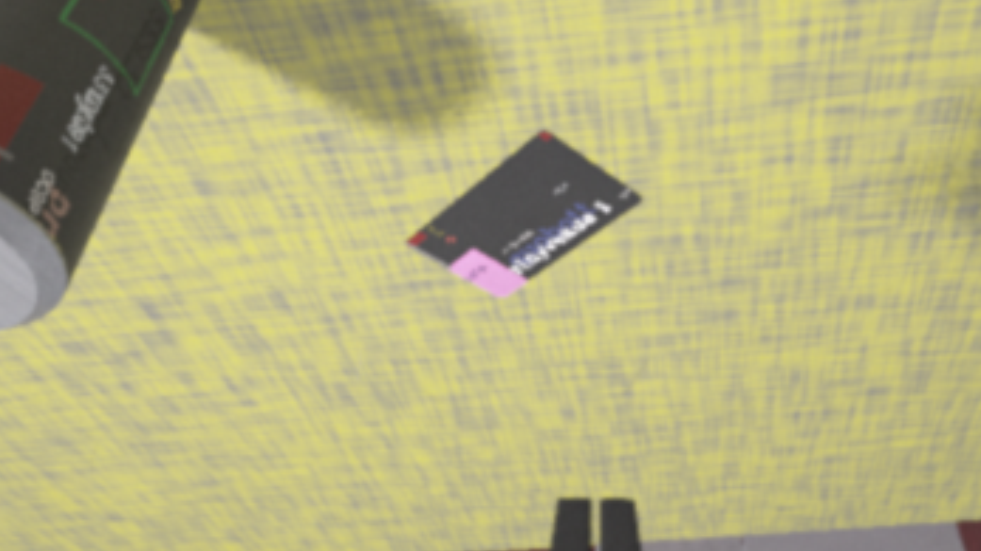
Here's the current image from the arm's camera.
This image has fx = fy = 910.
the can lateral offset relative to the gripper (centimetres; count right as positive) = -11.6
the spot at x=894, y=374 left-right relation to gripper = right
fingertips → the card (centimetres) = 23.8
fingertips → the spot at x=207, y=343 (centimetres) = 34.1
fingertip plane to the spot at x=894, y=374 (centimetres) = 20.4
